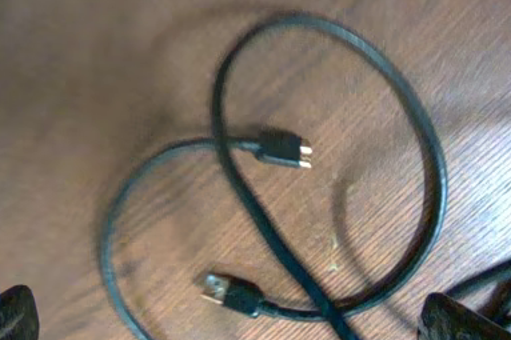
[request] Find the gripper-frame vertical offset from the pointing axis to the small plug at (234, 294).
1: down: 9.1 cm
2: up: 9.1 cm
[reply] 1
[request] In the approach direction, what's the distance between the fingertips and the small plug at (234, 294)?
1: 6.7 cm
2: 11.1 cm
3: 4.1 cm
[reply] 2
